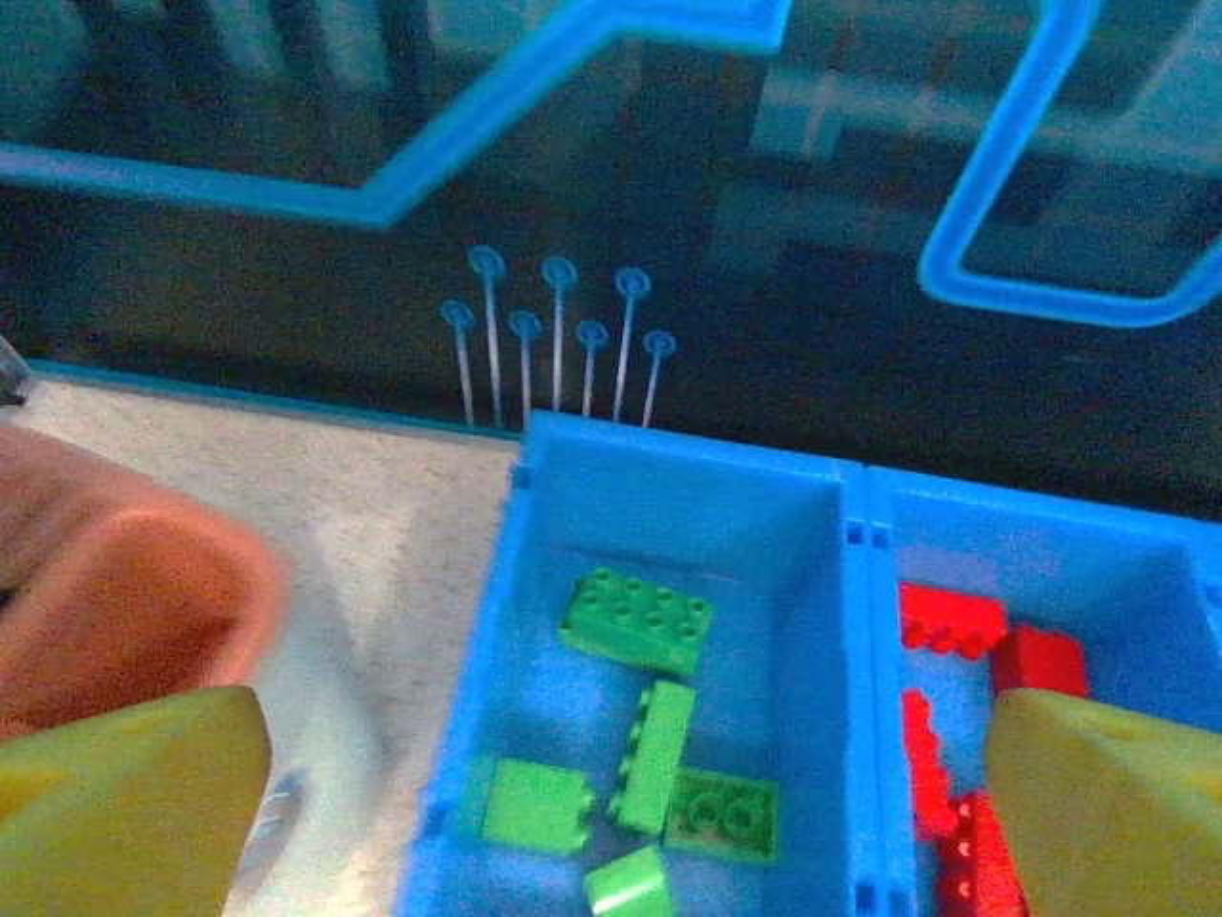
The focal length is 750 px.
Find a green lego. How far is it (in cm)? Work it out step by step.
Location: (634, 621)
Opposite edges: (569, 601), (702, 643)
Size in the image = sqrt((702 - 569)**2 + (643 - 601)**2) = 139 px
Physical size ~ 6.8 cm
Depth = focal length * physical size / size in the image = 750 * 6.8 / 139 = 36.7 cm
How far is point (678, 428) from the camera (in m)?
0.463
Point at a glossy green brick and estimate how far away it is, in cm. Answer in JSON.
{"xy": [625, 887], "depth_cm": 30.1}
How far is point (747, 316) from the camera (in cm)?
37.9
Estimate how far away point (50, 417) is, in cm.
45.6
